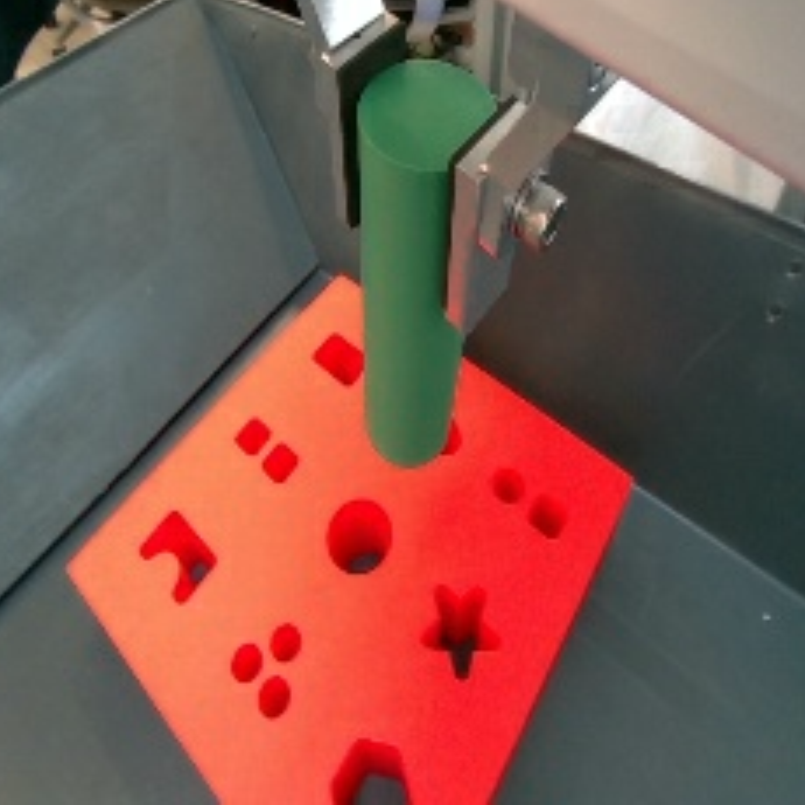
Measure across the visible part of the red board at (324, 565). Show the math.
True size ~ 22.7 cm
Endpoints: (169, 456), (526, 709)
Size in pixels = sqrt((526 - 169)**2 + (709 - 456)**2) = 438 px
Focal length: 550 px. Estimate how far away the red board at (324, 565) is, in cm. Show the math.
Depth = focal length * true size / size in pixels = 550 * 22.7 / 438 = 28.5 cm
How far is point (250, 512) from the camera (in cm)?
31.0
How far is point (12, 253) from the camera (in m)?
0.37
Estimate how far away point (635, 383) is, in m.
0.34
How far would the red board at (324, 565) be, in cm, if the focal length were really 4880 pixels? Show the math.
Depth = focal length * true size / size in pixels = 4880 * 22.7 / 438 = 252.9 cm
